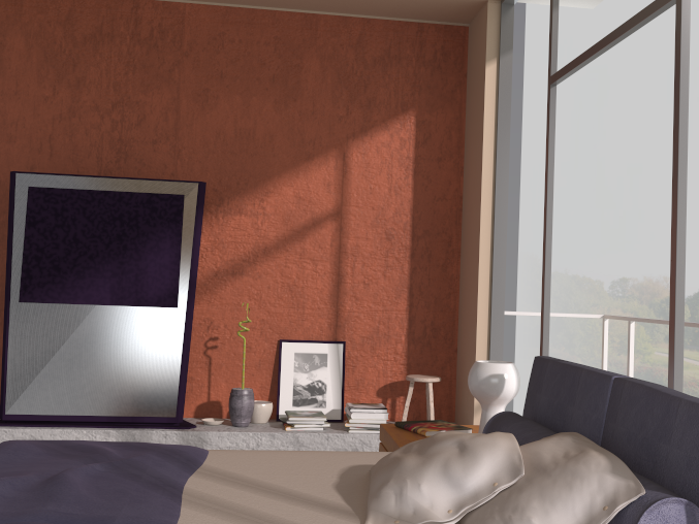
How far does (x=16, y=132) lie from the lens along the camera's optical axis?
630 centimetres

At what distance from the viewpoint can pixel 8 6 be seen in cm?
632

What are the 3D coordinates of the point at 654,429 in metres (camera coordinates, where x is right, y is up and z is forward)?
(0.82, -0.45, 2.43)

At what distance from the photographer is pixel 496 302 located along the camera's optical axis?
5956 millimetres

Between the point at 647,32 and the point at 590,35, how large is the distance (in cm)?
151

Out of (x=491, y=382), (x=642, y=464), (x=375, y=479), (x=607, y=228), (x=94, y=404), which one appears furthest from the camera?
(x=607, y=228)

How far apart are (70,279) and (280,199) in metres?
1.49

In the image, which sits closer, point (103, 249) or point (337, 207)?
point (103, 249)

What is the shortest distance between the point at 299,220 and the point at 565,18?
1916 centimetres

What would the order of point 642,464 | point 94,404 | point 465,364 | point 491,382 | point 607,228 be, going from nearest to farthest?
point 642,464, point 491,382, point 94,404, point 465,364, point 607,228

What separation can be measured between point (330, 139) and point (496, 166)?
1.23m

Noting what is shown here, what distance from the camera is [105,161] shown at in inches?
250

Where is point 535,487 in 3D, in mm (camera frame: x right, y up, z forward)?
(471, -571, 2312)

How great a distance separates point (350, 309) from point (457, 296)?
779 mm

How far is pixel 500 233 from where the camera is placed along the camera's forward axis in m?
5.97

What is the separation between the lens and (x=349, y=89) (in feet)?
21.4

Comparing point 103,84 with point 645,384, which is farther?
point 103,84

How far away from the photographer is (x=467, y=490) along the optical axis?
96.8 inches

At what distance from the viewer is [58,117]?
6.33m

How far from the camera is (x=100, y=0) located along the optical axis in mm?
6372

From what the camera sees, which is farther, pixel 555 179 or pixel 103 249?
pixel 555 179

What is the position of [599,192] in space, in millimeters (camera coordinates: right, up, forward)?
(6342, 1767, 22868)

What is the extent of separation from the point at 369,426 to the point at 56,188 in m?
2.51
